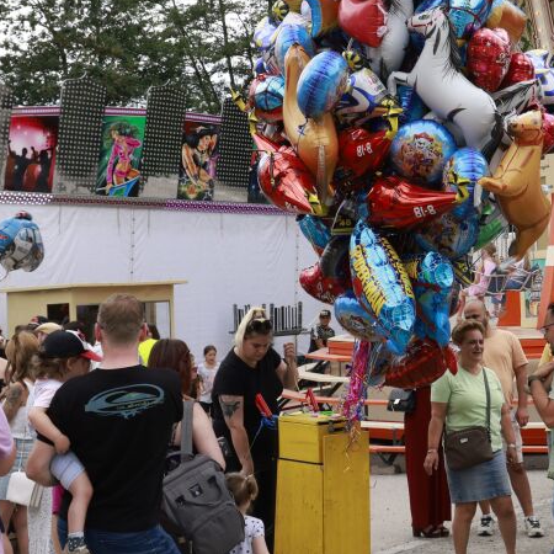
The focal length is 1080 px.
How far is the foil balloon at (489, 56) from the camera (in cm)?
602.3
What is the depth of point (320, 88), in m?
5.703
